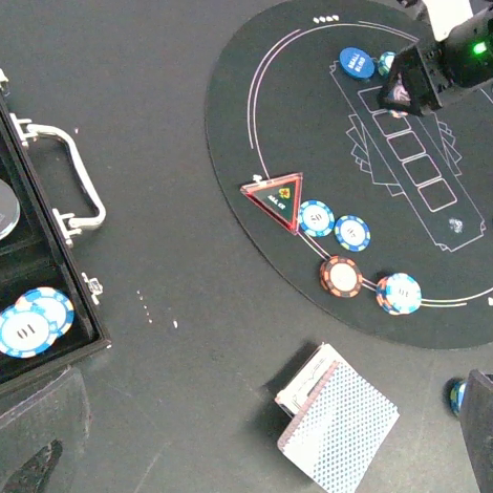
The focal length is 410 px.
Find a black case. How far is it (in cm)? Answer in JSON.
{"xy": [29, 262], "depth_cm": 31.6}
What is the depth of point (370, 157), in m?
0.474
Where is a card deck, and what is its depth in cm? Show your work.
Pixel: (339, 424)
Opposite edges: (287, 383), (372, 457)
Apparent size = sqrt((372 - 287)^2 + (457 - 383)^2) = 113 px
True size ≈ 8.8 cm
Depth = focal length * true size / apparent size = 410 * 8.8 / 113 = 31.9 cm
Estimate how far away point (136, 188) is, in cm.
38.1
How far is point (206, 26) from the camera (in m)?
0.475
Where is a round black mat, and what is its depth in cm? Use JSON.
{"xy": [281, 105], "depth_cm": 46.4}
